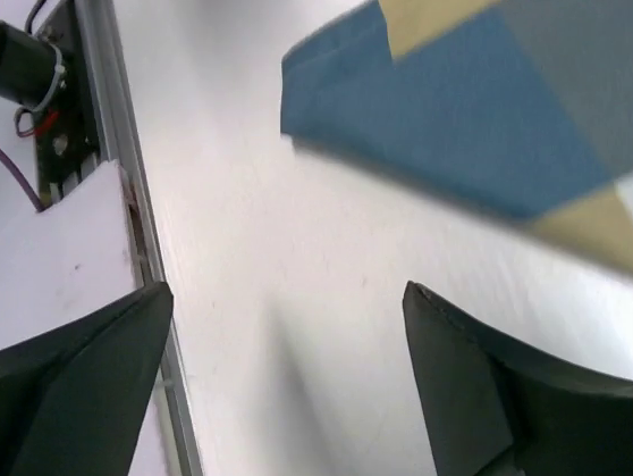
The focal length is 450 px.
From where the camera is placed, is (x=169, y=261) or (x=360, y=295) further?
(x=169, y=261)

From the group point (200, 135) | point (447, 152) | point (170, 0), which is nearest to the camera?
point (447, 152)

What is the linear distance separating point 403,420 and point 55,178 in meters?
0.373

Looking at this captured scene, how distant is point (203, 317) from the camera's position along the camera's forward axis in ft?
0.884

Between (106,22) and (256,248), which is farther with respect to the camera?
(106,22)

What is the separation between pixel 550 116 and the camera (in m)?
0.182

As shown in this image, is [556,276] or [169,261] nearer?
[556,276]

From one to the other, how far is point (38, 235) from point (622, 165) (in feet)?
1.440

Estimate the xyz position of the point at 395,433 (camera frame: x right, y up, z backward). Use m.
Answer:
(0.034, -0.085, -0.193)

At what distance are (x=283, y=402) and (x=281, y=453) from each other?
25mm

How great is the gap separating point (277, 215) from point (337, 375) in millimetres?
94

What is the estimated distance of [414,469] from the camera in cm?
18.5

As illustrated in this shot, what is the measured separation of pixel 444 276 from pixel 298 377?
8.9 cm

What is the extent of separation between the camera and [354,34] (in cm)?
24.5

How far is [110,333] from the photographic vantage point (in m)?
0.102

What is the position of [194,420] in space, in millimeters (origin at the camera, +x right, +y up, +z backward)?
(-72, -108, -258)

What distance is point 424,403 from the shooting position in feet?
0.416

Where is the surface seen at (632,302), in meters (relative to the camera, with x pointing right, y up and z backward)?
(0.110, -0.023, -0.156)

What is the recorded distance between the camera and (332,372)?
21.5cm

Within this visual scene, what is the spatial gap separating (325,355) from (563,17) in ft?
0.595

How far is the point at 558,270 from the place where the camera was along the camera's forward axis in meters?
0.170

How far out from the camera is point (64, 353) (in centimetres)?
8.3

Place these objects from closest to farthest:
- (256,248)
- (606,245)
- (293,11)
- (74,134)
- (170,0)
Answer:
(606,245), (256,248), (293,11), (170,0), (74,134)
